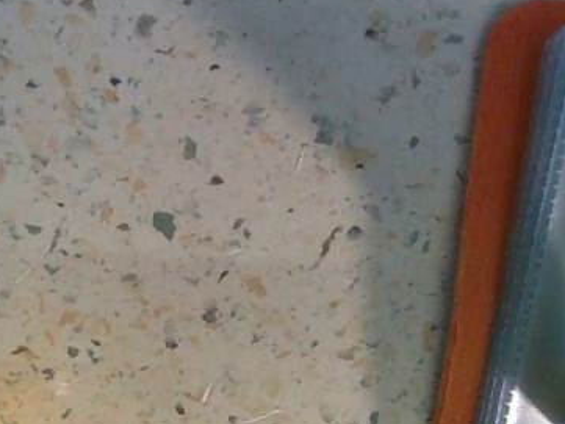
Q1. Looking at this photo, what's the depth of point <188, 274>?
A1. 93 mm

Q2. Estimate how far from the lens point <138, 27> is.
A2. 84 mm

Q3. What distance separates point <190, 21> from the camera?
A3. 84 mm

